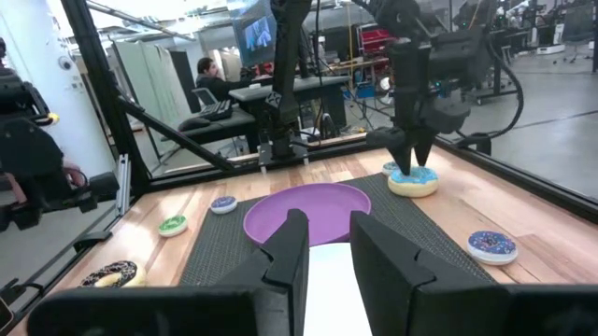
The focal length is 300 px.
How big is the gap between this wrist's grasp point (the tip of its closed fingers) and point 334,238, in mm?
297

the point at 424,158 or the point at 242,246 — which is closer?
the point at 242,246

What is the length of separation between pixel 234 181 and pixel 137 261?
0.308m

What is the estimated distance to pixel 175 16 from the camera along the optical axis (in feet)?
11.331

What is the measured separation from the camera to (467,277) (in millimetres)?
61

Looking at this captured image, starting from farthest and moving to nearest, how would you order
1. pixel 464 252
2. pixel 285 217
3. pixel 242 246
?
pixel 285 217
pixel 242 246
pixel 464 252

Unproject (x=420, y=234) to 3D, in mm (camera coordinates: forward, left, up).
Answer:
(405, -160, -82)

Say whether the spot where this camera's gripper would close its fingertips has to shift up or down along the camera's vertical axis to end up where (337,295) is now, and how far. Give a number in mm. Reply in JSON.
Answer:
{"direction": "down", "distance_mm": 112}

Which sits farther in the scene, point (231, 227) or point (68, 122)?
point (68, 122)

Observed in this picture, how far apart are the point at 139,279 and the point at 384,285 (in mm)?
401

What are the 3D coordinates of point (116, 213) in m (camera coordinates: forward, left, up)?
(0.655, 0.397, -0.087)

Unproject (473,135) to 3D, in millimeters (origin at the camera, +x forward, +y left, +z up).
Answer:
(665, -380, 81)

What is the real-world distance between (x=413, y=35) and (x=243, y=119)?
846 mm

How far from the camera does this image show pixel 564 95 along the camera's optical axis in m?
3.284

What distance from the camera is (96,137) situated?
3.272m

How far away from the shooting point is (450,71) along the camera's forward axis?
1.380ft

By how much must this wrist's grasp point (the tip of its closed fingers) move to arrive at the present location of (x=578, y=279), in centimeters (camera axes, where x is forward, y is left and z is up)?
(18.4, -25.9, -8.5)

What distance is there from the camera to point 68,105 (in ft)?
9.857

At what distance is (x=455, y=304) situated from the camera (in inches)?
1.83

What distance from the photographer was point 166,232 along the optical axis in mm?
520

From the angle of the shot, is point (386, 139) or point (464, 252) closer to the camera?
point (464, 252)

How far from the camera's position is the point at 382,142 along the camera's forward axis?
46.9 cm

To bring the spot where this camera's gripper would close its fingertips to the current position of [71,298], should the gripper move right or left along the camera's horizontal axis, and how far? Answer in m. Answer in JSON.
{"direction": "left", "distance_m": 0.037}

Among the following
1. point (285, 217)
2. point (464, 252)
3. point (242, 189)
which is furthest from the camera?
point (242, 189)

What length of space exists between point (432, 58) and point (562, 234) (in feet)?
0.896

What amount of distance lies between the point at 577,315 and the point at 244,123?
1.169m

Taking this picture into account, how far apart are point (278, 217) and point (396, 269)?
45.4 centimetres
